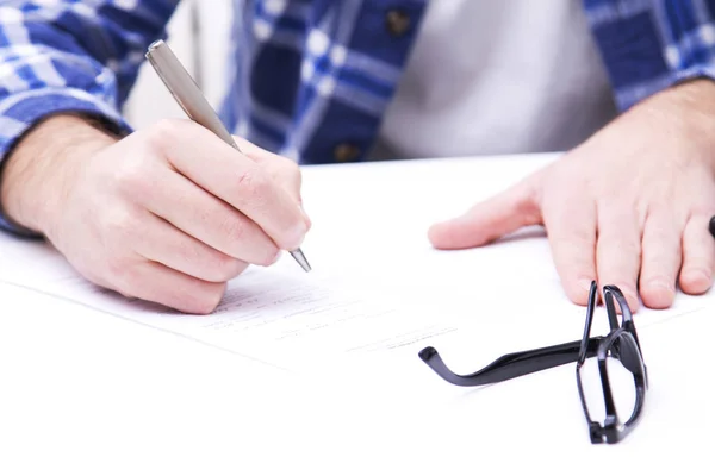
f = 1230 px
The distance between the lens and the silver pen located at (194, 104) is 62 cm.
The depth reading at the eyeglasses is 55 cm.
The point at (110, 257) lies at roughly 63 cm from the camera.
